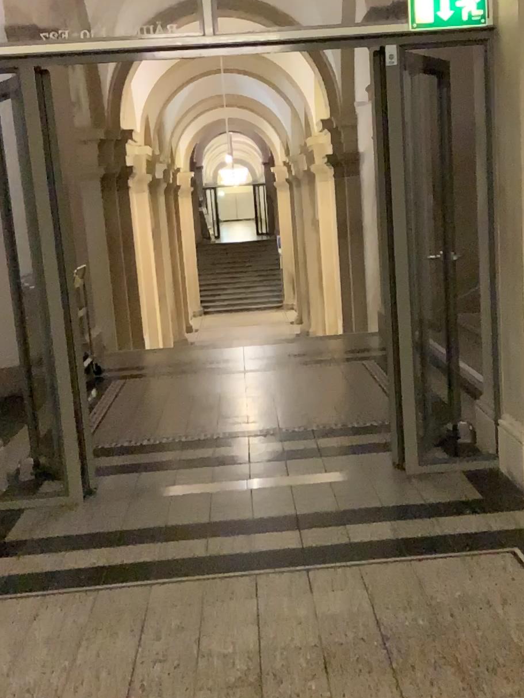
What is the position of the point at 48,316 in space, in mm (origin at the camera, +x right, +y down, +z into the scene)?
(-1038, -155, 4516)

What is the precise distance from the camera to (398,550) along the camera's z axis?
12.2 ft

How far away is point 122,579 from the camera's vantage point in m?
3.63

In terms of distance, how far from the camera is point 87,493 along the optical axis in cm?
471

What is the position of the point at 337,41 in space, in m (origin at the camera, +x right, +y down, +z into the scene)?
(0.37, -1.48, 4.41)

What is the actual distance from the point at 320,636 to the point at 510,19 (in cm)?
273

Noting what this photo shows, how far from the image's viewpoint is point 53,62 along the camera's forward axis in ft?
14.2

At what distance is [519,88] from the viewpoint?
405 cm

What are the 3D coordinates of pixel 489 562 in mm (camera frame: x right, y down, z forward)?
(876, 827, 3509)

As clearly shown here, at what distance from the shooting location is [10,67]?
4326mm

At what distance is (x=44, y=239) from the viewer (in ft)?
14.7

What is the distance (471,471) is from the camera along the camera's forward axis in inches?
181

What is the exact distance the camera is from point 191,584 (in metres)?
3.54
